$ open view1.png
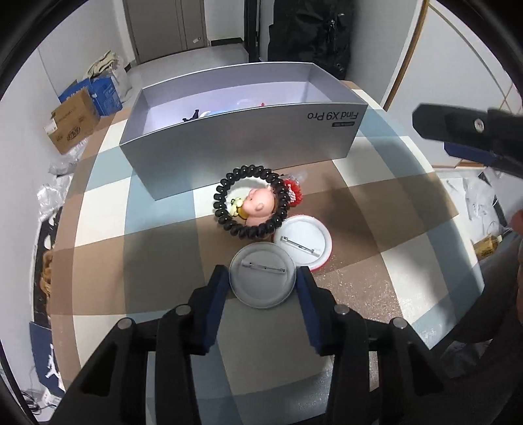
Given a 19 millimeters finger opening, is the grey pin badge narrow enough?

No

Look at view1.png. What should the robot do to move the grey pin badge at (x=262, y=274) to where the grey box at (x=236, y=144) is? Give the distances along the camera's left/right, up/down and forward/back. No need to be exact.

Left: 18 millimeters, up: 85 millimeters, forward: 9 millimeters

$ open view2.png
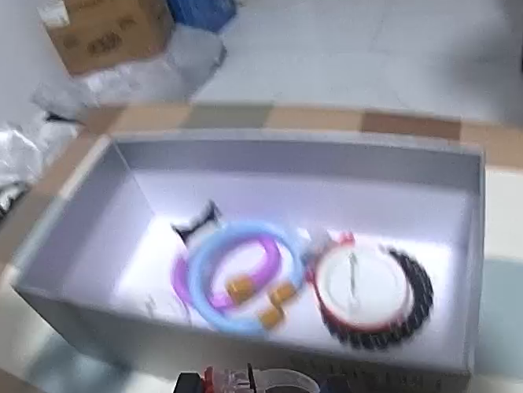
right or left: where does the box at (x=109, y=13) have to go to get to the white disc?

Right

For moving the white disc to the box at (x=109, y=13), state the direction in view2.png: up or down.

Up

